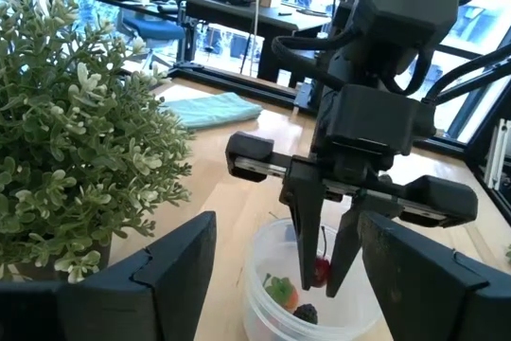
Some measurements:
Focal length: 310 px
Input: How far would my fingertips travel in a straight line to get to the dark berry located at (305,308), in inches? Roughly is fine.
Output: About 7 inches from the dark berry located at (305,308).
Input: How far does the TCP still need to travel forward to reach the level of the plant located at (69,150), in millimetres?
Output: 62 millimetres more.
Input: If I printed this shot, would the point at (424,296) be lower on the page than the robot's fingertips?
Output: Yes.
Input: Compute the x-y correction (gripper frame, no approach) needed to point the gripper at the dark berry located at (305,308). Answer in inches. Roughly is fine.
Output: The in-plane displacement from the gripper axis to the dark berry located at (305,308) amounts to 1 inch to the right and 5 inches down.
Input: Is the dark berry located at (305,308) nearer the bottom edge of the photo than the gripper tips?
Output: Yes.
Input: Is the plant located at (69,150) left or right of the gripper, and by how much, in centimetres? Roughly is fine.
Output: About 11 centimetres to the left, I think.
